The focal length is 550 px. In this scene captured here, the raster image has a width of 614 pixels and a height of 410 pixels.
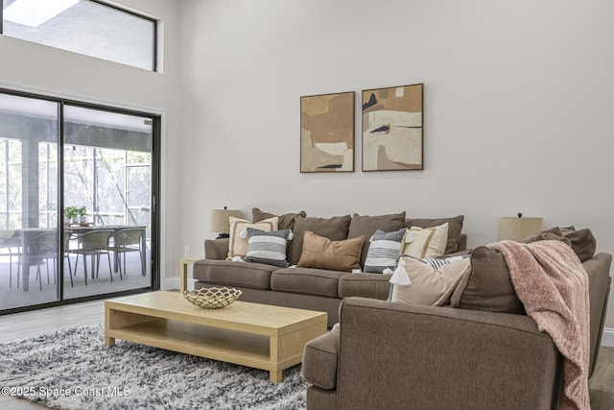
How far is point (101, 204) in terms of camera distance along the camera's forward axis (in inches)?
231

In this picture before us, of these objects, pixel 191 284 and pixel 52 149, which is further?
pixel 191 284

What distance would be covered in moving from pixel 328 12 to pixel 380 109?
1190 mm

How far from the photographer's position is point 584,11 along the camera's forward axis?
4.31 meters

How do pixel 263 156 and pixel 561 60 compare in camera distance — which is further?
pixel 263 156

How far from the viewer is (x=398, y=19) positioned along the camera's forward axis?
5137 millimetres

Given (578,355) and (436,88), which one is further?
(436,88)

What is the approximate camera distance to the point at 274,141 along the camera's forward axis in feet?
19.2

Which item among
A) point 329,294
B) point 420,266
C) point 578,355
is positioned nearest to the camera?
point 578,355

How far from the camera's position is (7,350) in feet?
12.2

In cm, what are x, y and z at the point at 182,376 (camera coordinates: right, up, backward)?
(-72, -100, -320)

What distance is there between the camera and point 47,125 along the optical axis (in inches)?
209

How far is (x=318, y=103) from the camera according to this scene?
218 inches

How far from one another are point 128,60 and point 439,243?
3945 millimetres

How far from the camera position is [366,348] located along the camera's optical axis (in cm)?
207

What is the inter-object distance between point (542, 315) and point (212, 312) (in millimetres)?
2139

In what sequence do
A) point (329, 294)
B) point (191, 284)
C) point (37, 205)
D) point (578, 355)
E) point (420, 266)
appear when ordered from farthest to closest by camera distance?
point (191, 284), point (37, 205), point (329, 294), point (420, 266), point (578, 355)

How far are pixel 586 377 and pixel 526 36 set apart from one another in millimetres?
3379

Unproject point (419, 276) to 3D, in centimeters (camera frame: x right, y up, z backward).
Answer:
(45, -28, -218)

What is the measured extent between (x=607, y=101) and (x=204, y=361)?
3527mm

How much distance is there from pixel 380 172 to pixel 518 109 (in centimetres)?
133

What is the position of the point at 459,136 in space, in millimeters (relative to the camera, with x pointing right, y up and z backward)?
(1332, 597, -4836)

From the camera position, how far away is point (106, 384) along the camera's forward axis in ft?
10.1
